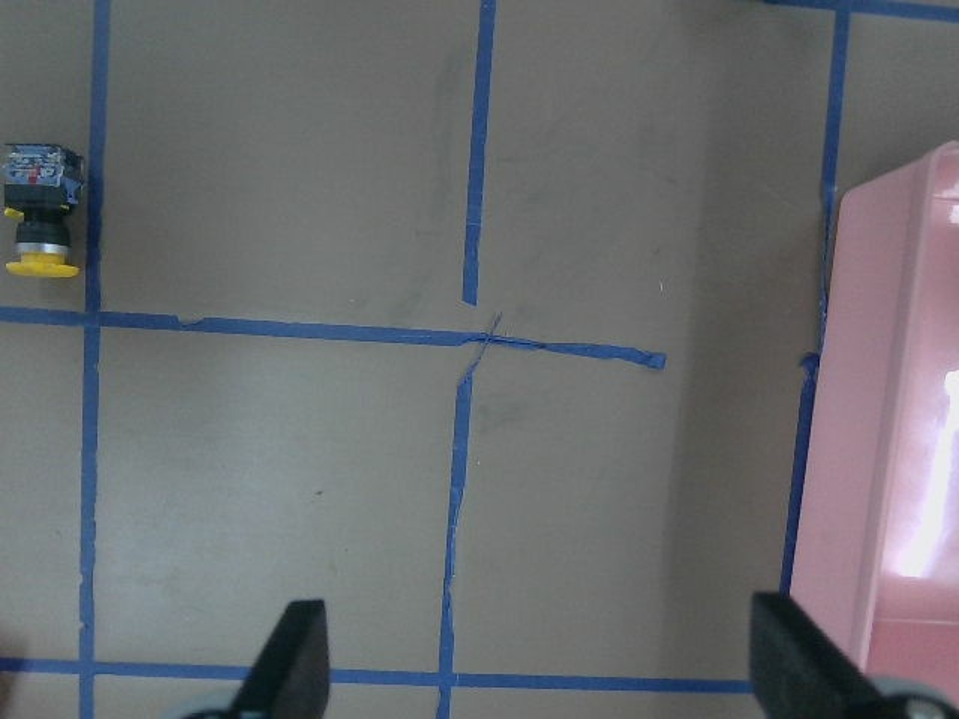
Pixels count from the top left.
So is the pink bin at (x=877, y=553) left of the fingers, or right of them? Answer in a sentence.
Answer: In the photo, the pink bin at (x=877, y=553) is found to the right of the gripper.
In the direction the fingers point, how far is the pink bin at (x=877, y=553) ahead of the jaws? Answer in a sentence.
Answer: The fingertips would come level with the pink bin at (x=877, y=553) after a forward move of 0.219 metres.
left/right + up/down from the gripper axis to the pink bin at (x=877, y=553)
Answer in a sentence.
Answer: To center the pink bin at (x=877, y=553) on the tool axis, the gripper moves 0.204 metres right and 0.071 metres down.
